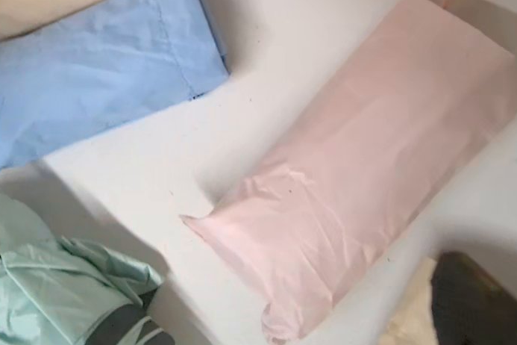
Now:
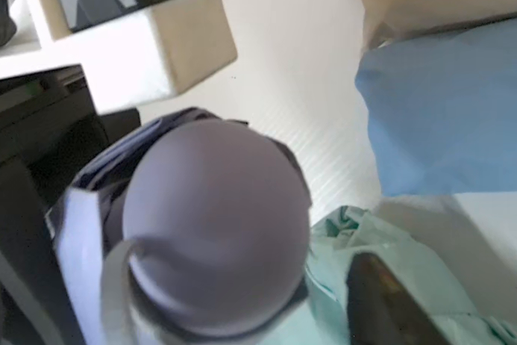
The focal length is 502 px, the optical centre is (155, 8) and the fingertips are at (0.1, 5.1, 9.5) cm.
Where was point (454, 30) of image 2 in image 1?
[31, 31]
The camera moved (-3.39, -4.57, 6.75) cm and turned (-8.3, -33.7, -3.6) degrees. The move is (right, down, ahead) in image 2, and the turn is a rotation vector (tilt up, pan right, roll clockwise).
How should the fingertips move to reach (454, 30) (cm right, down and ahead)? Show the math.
Match in image 1: (31, 31)
Lens distortion: small
Corrected for the turn = (31, 31) rotated by (8.3, 33.7, 3.6) degrees = (338, -43)
Parallax in x = 338 − 454 = -116 px
Pixels from centre = 338 − 155 = 183 px
Depth = (focal length × move right − pixels from centre × move ahead) / parallax = (502 × (-3.39) − 183 × 6.75) / (-116) = (-1701.78 − 1235.25) / (-116) = -2937.03 / (-116) = 25.3 cm
Right of the camera = (x − centre x) × depth / focal length = (454 − 155) × 25.3 / 502 = 15.1 cm
Down from the camera = (y − centre y) × depth / focal length = (30 − 8) × 25.3 / 502 = 1.1 cm
Offset = (right, down, depth) − fingertips = (15.1, 1.1, 25.3) − (0.1, 5.1, 9.5) = (15.0, -4.0, 15.8) cm
Is that point where the fingertips would close? no
